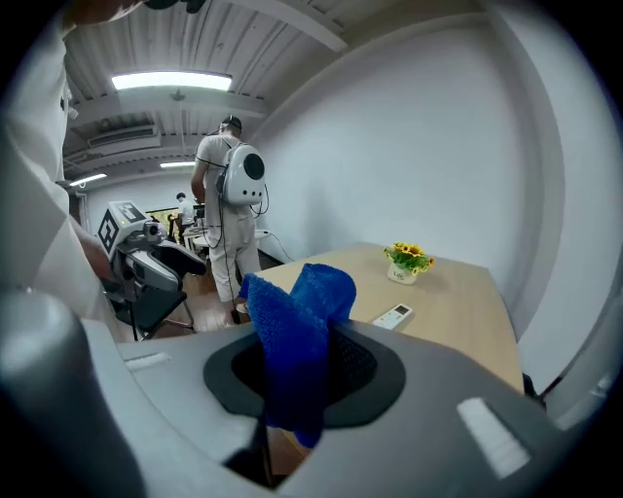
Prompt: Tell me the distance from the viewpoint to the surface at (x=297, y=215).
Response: 189.9 cm.

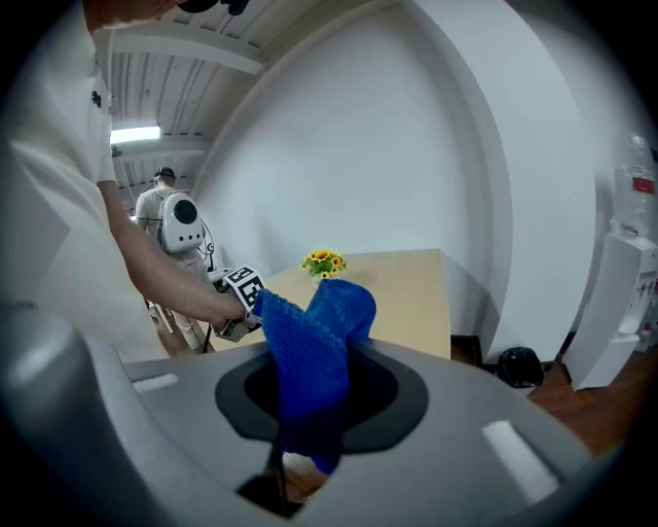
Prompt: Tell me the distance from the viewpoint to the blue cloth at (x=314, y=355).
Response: 7.3 cm.

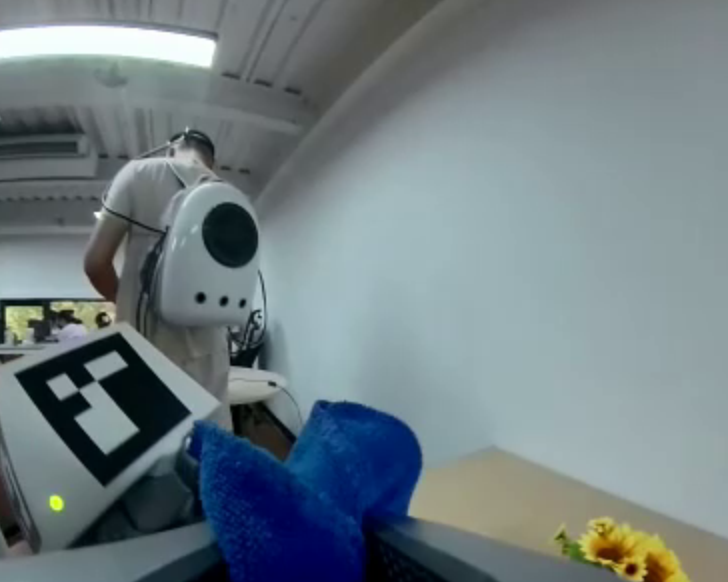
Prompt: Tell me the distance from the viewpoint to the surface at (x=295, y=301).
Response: 224.5 cm.

